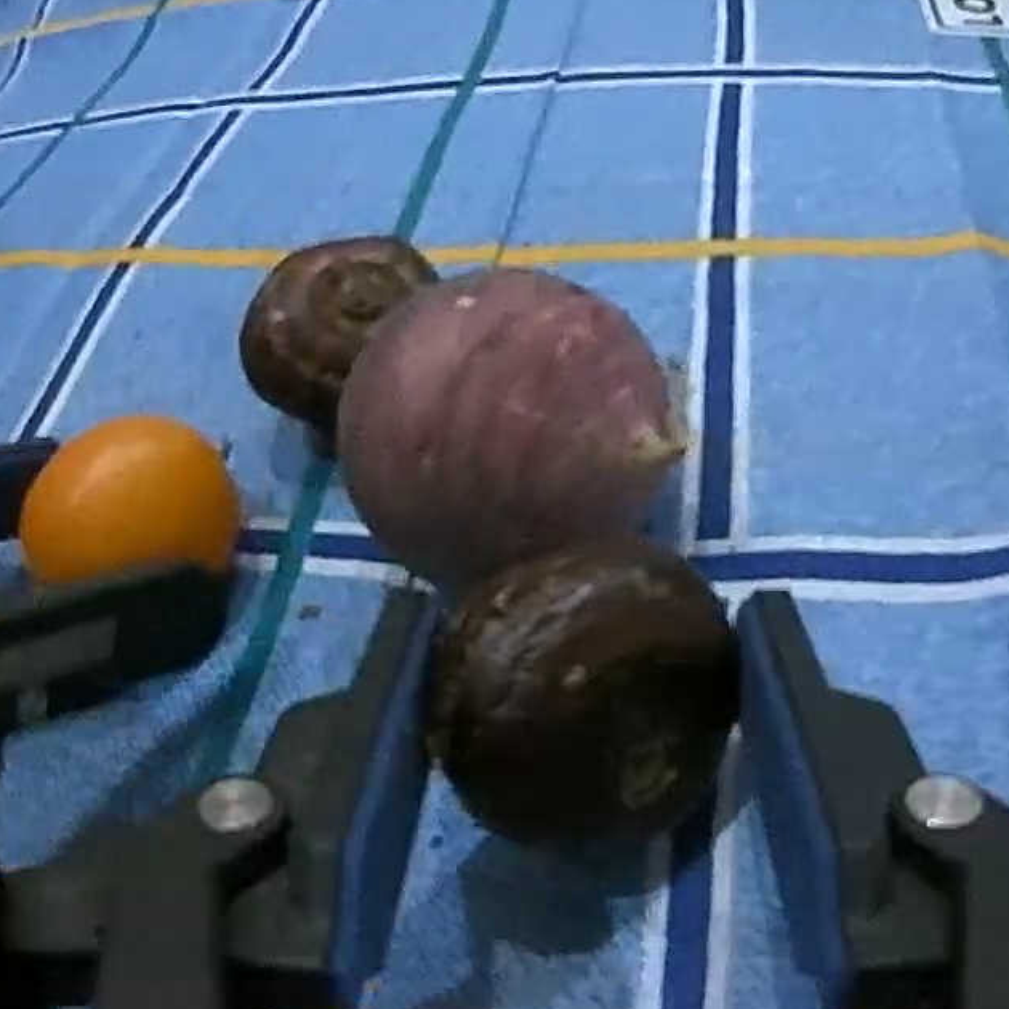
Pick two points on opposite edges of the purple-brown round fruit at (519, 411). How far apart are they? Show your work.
Actual size ≈ 4.7 cm
Edge pixels: (344, 467), (663, 367)
Size in the image = √((663 - 344)² + (467 - 367)²) = 334 px
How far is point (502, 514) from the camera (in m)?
0.125
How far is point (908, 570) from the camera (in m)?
0.143
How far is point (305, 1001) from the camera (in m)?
0.062
